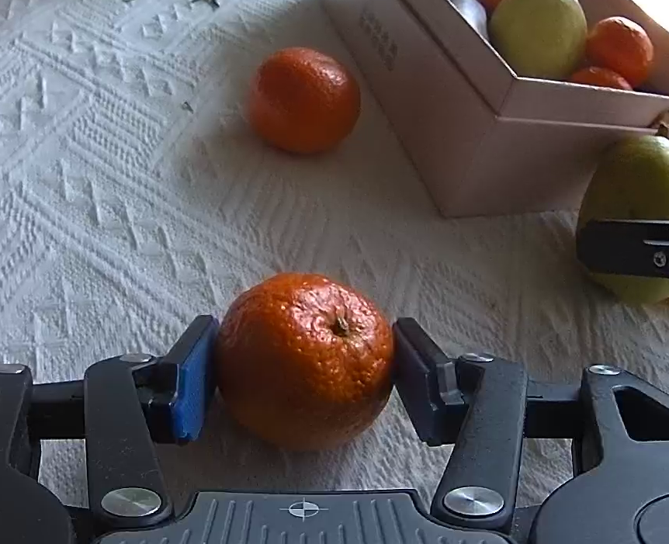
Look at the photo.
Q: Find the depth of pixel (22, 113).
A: 0.211 m
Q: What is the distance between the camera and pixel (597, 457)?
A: 0.075 m
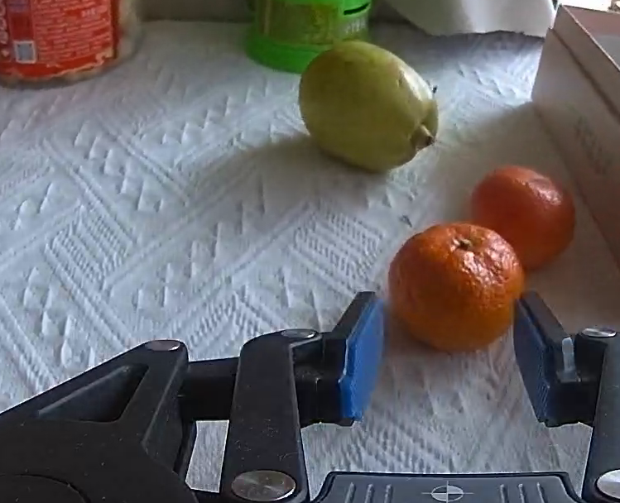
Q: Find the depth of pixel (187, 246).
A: 0.257 m
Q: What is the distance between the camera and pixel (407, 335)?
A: 0.226 m
